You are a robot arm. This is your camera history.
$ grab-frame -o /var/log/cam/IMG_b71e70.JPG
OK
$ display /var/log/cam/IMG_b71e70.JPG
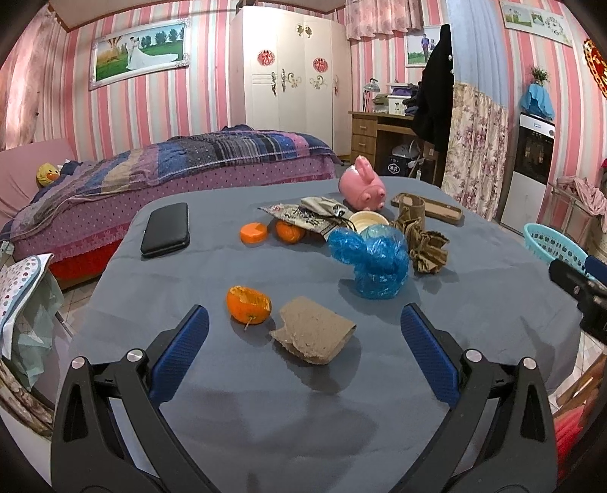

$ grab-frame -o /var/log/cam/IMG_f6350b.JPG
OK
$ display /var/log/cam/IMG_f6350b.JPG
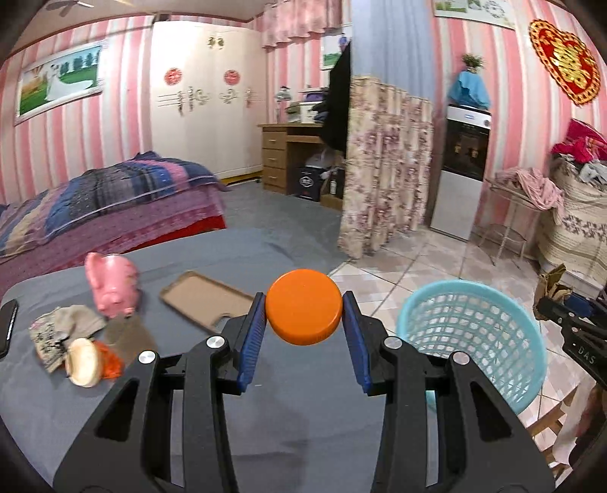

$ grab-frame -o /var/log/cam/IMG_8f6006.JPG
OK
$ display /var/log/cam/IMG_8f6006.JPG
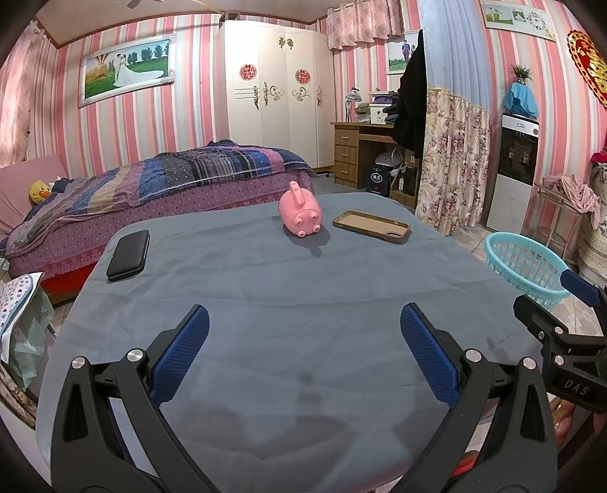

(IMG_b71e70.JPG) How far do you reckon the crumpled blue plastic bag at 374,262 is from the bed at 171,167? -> 109.8 cm
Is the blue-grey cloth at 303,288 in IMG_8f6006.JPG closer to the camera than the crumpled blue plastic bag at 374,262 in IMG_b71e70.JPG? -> no
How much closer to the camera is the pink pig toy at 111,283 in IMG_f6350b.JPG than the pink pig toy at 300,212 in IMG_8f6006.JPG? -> 18.3 cm
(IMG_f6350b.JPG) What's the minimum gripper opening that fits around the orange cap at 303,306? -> 3.6 cm
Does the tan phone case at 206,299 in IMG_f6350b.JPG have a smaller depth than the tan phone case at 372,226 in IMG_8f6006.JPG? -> yes
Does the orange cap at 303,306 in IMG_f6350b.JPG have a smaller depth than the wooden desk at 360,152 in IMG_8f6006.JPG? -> yes
